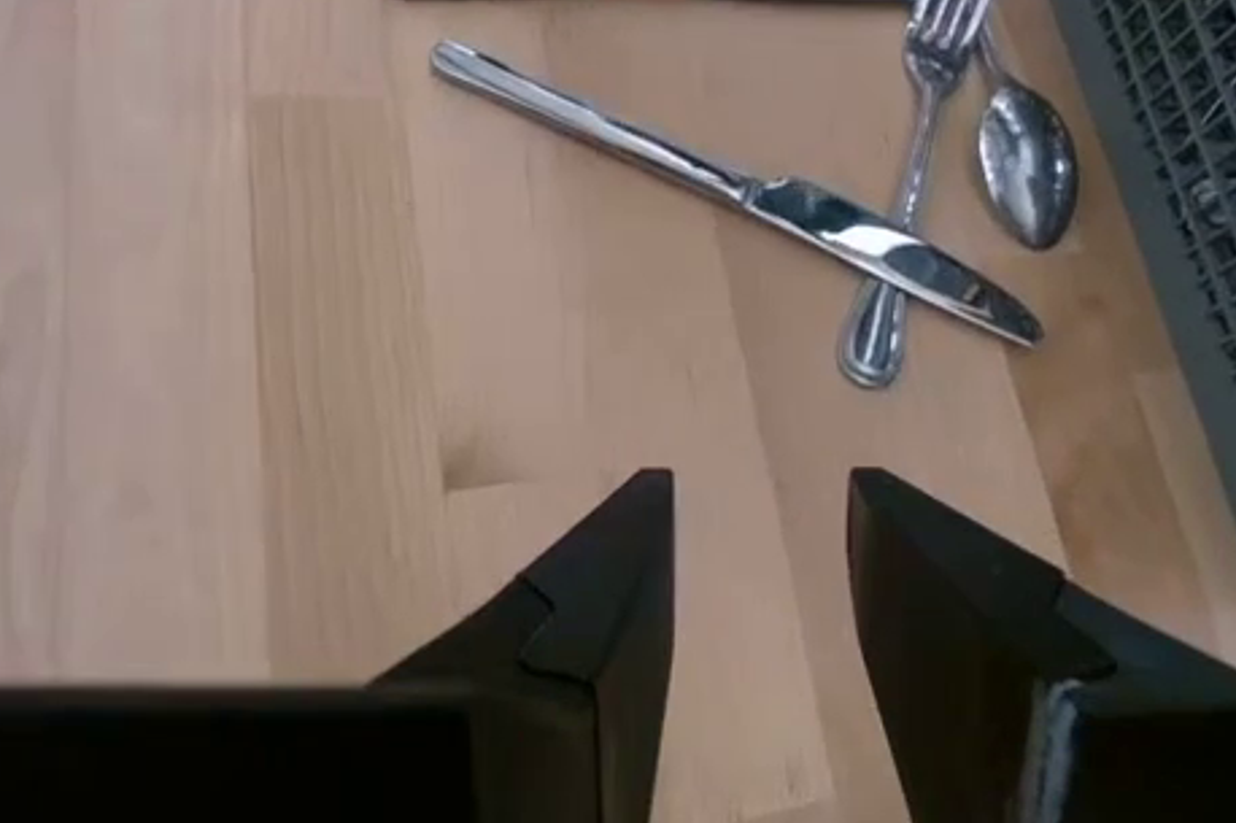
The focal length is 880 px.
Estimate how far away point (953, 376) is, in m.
0.293
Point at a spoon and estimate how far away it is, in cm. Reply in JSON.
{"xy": [1029, 171], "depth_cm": 32.1}
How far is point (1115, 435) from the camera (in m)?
0.300
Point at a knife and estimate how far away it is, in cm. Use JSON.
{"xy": [851, 233], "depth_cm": 29.5}
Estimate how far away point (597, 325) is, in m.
0.271
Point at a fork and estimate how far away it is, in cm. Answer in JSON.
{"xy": [951, 4], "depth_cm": 34.7}
